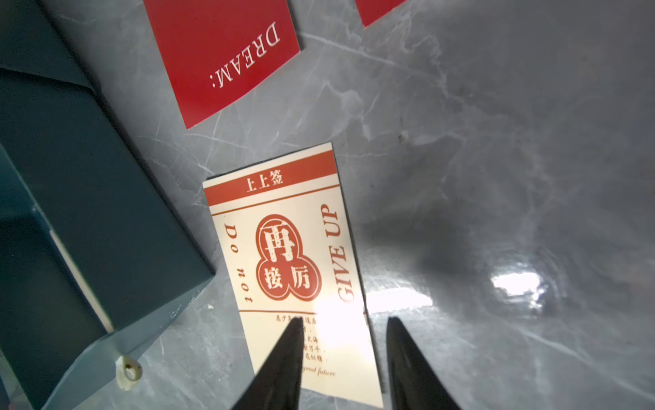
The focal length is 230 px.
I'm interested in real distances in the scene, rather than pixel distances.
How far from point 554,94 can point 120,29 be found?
0.278m

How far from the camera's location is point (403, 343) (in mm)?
77

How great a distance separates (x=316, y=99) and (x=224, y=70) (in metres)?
0.067

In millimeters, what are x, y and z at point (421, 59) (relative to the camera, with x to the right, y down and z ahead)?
(39, -59, 102)

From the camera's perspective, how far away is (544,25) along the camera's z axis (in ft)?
0.281

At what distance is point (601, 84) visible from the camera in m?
0.082

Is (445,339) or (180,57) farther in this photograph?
(180,57)

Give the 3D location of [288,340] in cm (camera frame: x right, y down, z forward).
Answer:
(-1.6, 4.5, 7.9)

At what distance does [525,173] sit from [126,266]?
0.706ft

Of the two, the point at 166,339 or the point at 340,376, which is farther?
the point at 166,339

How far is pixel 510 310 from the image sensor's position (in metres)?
0.101

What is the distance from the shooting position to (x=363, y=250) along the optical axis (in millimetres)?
124

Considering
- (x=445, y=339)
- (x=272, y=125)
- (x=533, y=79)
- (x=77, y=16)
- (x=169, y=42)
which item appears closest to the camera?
(x=533, y=79)

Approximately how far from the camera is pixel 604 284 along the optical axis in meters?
0.088

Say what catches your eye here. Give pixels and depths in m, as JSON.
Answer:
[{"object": "cream card", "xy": [283, 255], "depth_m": 0.145}]

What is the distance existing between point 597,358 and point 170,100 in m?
0.269

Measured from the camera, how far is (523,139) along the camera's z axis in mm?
93

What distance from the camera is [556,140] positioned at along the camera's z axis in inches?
3.49
